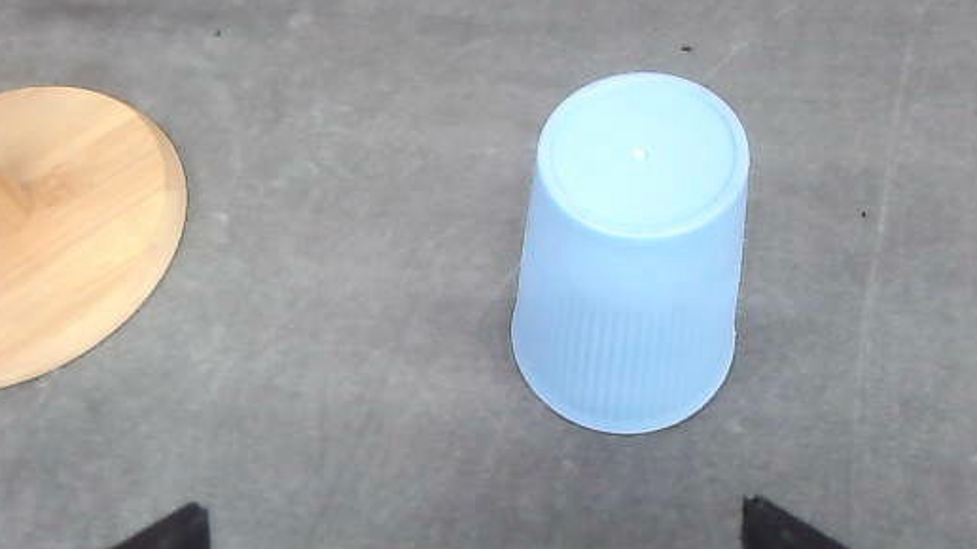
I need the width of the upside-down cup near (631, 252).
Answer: Approximately 6.5 centimetres
